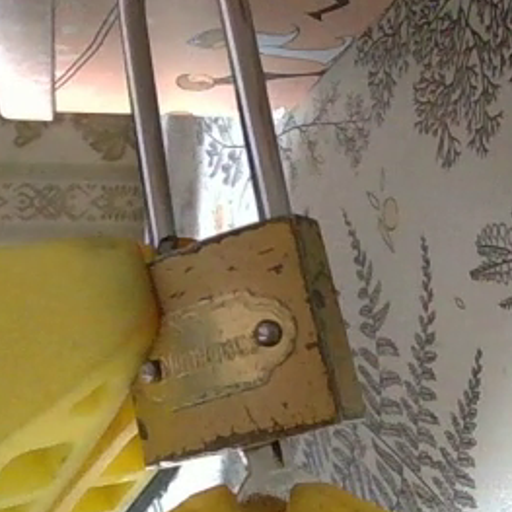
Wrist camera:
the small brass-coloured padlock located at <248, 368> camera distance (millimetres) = 83
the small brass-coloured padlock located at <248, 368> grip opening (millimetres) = 23
